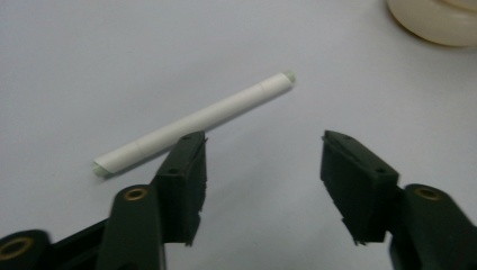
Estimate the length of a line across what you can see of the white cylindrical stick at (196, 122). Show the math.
Real size ≈ 14.7 cm
Opposite edges: (94, 171), (294, 77)
Size in the image = √((294 − 94)² + (171 − 77)²) = 221 px
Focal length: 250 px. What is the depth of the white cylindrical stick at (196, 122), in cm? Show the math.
Depth = focal length × real size ÷ size in the image = 250 × 14.7 ÷ 221 = 16.6 cm
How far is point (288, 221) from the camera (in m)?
0.145
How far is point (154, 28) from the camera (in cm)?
21.1
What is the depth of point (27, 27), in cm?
20.7
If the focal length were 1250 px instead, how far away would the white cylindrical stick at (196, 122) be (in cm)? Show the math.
Depth = focal length × real size ÷ size in the image = 1250 × 14.7 ÷ 221 = 83.1 cm
